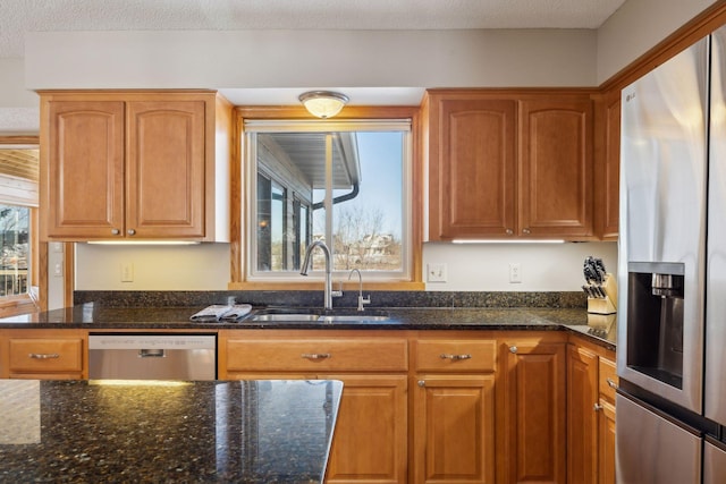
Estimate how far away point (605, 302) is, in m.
2.404
